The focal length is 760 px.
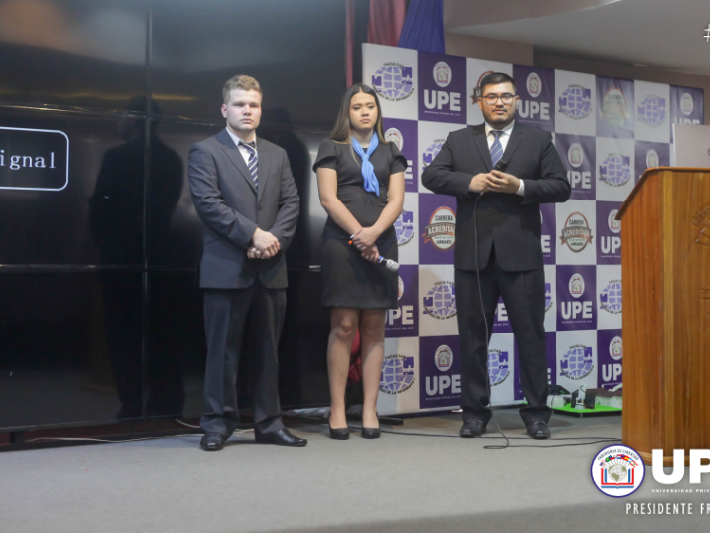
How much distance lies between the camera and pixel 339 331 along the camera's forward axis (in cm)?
362

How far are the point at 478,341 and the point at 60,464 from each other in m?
1.92

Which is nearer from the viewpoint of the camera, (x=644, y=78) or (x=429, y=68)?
(x=429, y=68)

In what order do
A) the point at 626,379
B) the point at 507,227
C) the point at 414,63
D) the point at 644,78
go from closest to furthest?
1. the point at 626,379
2. the point at 507,227
3. the point at 414,63
4. the point at 644,78

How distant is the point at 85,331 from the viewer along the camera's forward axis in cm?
364

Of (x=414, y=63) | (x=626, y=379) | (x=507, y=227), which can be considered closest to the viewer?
(x=626, y=379)

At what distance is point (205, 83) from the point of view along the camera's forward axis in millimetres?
3926

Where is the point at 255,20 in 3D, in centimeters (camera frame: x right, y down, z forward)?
(-53, -132, 406)

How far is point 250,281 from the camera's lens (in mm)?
3410

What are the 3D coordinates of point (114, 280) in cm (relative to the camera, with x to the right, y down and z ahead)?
(-117, 7, 371)

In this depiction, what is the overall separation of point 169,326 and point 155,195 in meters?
0.66

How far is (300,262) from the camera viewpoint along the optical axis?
414cm

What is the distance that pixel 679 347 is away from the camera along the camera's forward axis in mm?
2751

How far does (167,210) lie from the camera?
3.83 m

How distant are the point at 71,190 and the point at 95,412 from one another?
3.49ft

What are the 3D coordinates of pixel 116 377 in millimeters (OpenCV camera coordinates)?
(-1155, 538, 3698)

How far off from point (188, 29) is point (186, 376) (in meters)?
1.77

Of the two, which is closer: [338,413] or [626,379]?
[626,379]

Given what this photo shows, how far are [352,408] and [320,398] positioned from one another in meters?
0.25

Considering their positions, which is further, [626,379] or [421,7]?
[421,7]

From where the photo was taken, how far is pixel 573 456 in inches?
122

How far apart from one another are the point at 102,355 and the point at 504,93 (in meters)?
2.32

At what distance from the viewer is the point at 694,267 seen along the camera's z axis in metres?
2.77
